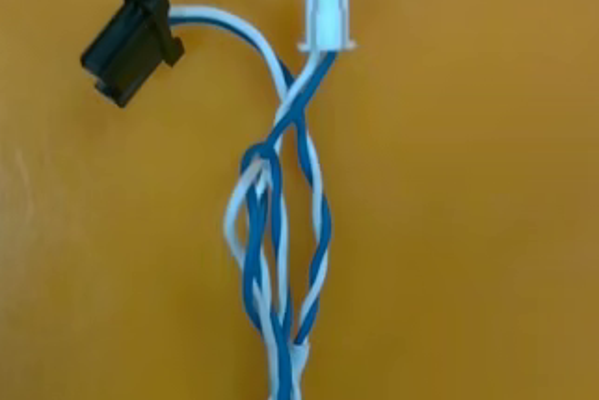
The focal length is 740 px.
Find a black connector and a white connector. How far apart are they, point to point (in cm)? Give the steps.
Black connector: at (127, 38), depth ≈ 7.3 cm
White connector: at (328, 6), depth ≈ 7.7 cm
Gap across the image ≈ 2.1 cm
Depth gap = 7.7 − 7.3 = 0.4 cm
Total distance = √(gap across the image² + depth gap²) = √(2.1² + 0.4²) = 2.1 cm
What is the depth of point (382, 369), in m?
0.10
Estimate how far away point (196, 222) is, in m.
0.09
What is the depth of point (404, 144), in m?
0.09
